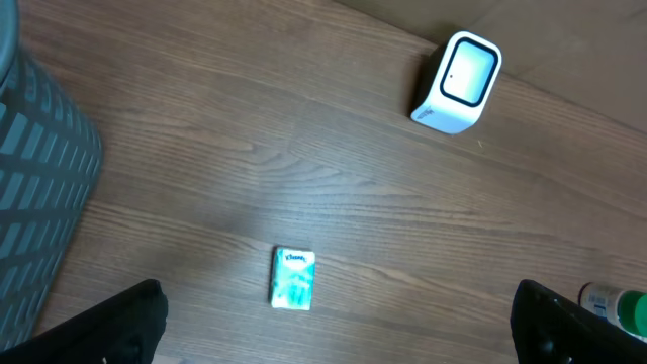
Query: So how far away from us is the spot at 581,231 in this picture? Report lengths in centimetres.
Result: 58.7 centimetres
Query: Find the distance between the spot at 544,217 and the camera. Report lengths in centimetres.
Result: 56.8 centimetres
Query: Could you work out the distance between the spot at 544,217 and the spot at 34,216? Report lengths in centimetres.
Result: 68.8 centimetres
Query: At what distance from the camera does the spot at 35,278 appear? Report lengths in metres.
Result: 0.306 metres
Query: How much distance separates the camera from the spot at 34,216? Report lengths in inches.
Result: 10.1 inches
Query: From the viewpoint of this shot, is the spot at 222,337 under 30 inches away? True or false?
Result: true
